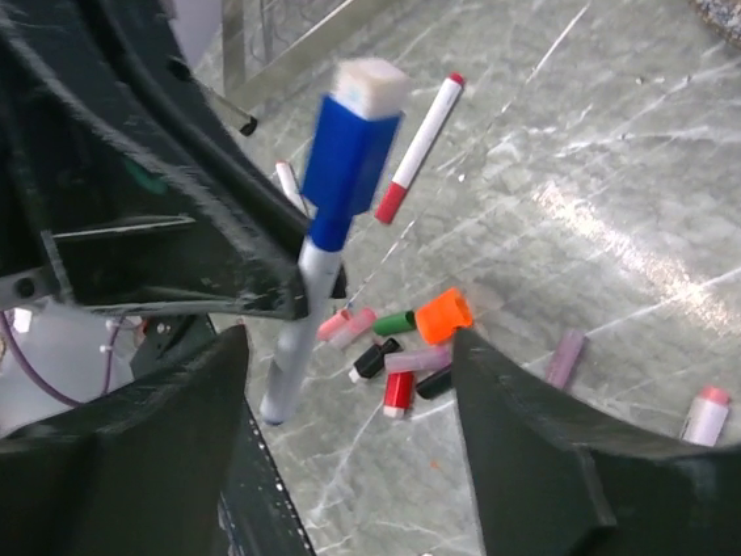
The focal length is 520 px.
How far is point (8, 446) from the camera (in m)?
0.065
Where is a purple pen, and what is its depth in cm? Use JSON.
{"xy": [568, 353], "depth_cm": 27.7}
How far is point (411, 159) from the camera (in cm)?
38.6
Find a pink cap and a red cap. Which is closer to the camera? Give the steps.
Pink cap: at (714, 395), depth ≈ 22.7 cm
Red cap: at (392, 198), depth ≈ 38.8 cm
Compare the depths: 22.7 < 38.8
Answer: pink cap
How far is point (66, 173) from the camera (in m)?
0.144
